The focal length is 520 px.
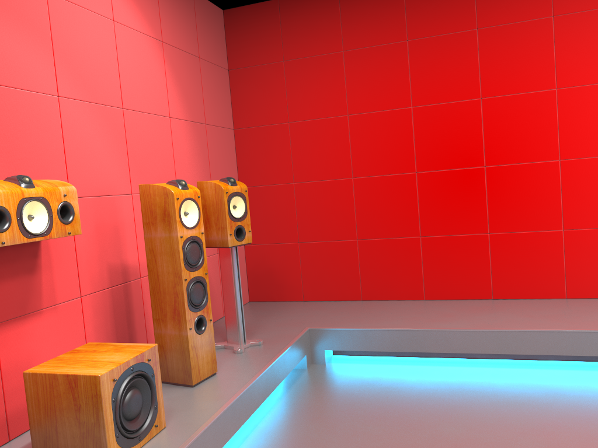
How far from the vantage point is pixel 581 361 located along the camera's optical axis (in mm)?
3183

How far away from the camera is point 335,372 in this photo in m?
3.35

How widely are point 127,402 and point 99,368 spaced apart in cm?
18

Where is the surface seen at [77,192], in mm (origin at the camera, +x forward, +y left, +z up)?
(2624, 1120, 158)

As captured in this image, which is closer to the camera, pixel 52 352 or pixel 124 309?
pixel 52 352

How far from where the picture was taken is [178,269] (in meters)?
2.57

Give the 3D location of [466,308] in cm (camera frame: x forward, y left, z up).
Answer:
(371, -120, -60)

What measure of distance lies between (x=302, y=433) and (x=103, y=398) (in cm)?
110

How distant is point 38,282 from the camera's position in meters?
2.35

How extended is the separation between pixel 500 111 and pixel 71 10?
2.86 meters

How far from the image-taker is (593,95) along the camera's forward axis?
357 cm

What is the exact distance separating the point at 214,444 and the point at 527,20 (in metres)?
3.41

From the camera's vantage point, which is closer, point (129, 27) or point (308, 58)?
point (129, 27)

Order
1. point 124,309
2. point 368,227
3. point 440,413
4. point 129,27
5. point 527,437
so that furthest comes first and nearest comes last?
1. point 368,227
2. point 129,27
3. point 124,309
4. point 440,413
5. point 527,437

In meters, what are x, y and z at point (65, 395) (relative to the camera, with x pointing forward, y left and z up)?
(1.87, 0.84, -0.62)

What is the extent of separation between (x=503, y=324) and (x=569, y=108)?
1.60 metres

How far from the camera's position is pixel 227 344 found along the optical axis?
3.23 meters

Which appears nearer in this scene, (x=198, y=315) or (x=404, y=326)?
(x=198, y=315)

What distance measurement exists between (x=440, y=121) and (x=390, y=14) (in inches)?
35.4

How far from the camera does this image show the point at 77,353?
82.9 inches

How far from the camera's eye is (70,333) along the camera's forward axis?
2.52 meters

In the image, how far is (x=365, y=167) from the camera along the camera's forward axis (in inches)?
162

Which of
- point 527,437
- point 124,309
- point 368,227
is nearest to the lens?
point 527,437
